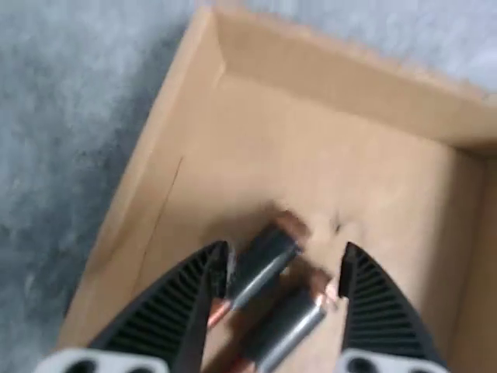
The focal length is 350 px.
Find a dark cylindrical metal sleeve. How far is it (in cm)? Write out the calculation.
Pixel: (290, 322)
Opposite edges: (267, 315), (297, 344)
Apparent size = sqrt((297 - 267)^2 + (344 - 315)^2) = 42 px
Physical size: about 1.5 cm
Distance from the camera = focal length * physical size / apparent size = 350 * 1.5 / 42 = 12.5 cm
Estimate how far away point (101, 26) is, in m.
0.167
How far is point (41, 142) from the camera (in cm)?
15.5
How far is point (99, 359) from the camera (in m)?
0.071
